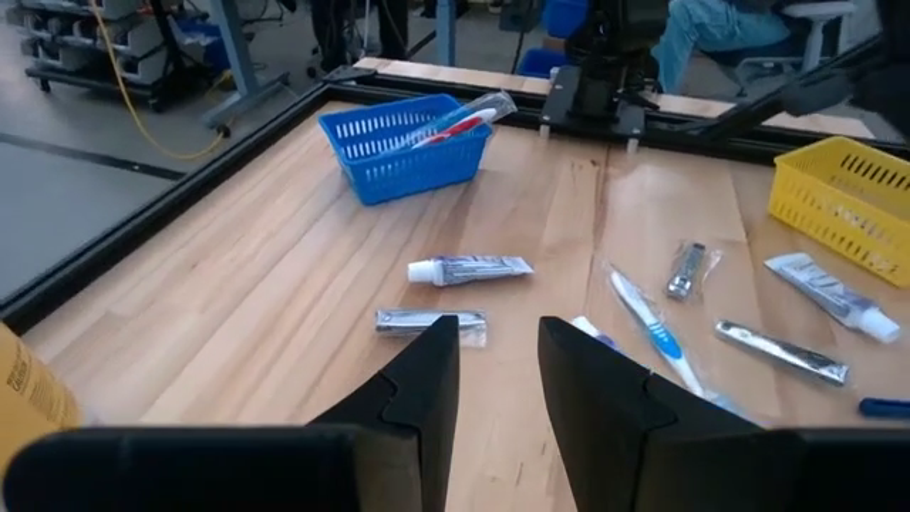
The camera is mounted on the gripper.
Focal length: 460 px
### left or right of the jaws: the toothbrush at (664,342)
right

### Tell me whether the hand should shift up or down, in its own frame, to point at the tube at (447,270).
down

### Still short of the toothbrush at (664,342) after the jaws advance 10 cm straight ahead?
yes

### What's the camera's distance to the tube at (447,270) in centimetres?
around 36.7 cm

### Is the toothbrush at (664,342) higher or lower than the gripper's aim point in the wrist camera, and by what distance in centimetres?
down 11.3 cm

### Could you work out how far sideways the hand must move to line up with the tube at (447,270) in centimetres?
left 2.0 cm

